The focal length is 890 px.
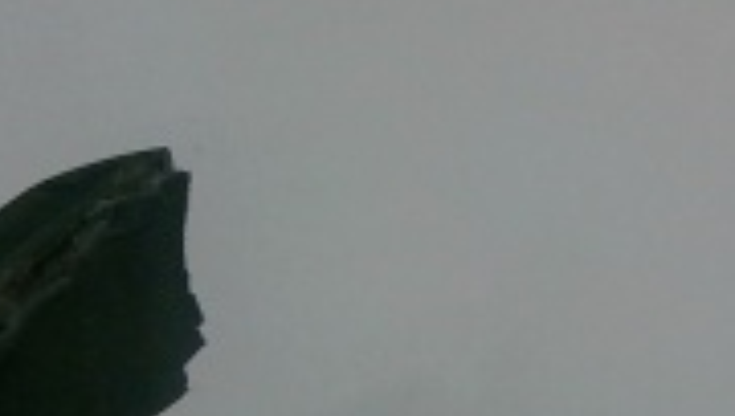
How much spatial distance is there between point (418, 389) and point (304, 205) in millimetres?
66

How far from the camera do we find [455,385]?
7.33 inches

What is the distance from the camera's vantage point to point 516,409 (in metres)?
0.179

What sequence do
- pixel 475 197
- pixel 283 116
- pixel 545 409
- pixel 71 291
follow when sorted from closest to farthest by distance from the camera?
pixel 71 291
pixel 545 409
pixel 475 197
pixel 283 116

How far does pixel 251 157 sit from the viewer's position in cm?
25.1

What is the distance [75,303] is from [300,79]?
0.205m

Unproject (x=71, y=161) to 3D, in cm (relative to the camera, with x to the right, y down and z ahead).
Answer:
(-7.9, -1.3, 26.3)

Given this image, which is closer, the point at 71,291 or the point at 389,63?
the point at 71,291

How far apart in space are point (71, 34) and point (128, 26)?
1.8 cm

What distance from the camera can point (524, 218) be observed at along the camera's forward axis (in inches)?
8.56

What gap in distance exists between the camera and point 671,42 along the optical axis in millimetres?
260

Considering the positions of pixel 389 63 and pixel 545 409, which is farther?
pixel 389 63

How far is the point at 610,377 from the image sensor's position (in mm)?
180

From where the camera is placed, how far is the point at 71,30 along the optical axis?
0.315 meters

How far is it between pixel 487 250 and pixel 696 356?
55 millimetres

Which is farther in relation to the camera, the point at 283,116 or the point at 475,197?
the point at 283,116

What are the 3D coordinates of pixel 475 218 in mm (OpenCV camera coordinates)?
(27, 3, 220)

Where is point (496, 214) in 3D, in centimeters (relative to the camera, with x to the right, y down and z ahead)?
(3.3, 0.2, 22.0)

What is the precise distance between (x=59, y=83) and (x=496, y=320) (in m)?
0.167

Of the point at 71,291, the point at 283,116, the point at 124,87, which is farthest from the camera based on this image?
the point at 124,87

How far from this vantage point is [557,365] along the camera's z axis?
0.185m

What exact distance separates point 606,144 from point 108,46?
0.167m

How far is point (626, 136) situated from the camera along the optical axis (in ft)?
0.764
